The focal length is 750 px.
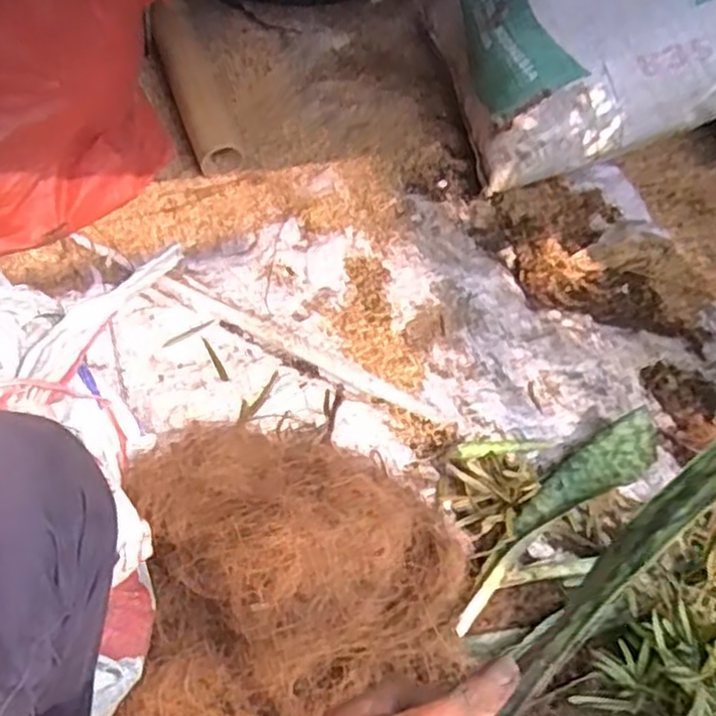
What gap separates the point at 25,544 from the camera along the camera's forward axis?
1.074 ft

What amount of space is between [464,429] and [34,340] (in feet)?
1.70

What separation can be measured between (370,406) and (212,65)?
77.4 centimetres

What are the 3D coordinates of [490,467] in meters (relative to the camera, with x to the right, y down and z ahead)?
(0.147, 0.129, 0.903)

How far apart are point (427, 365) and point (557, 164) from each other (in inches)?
17.48

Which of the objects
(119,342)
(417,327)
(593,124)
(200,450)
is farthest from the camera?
(593,124)

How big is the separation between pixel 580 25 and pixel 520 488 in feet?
2.36

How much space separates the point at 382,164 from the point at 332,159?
8.2cm

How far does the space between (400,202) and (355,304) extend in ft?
0.76

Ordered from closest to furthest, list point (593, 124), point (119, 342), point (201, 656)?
point (201, 656), point (119, 342), point (593, 124)

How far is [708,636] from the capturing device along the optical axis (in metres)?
0.76

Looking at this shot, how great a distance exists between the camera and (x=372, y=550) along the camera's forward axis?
2.369 ft

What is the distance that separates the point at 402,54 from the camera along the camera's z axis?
1.48 meters

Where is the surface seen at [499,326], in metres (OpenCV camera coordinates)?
(0.188, -0.041, 1.090)

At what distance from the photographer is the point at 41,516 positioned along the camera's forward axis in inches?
13.07

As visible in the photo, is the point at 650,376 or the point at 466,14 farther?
the point at 466,14

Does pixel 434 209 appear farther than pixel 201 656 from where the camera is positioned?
Yes

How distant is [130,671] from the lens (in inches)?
23.60

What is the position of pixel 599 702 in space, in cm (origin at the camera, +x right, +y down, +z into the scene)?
(22.1, 32.6, 74.6)

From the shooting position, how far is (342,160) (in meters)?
1.28

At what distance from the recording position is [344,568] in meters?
0.71

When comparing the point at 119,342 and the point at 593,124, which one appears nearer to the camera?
the point at 119,342

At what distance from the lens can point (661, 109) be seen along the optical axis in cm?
122.5
